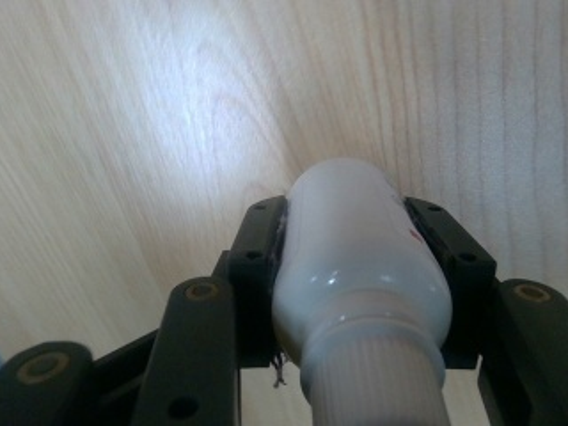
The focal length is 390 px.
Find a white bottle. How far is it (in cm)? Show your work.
Location: (359, 267)
Edges: (274, 291), (448, 291)
Span in the image = 448 - 274 = 174 px
Physical span ≈ 3.2 cm
Distance = focal length * physical span / span in the image = 390 * 3.2 / 174 = 7.2 cm
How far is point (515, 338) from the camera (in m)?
0.06
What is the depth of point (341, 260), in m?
0.07
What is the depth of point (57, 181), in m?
0.13
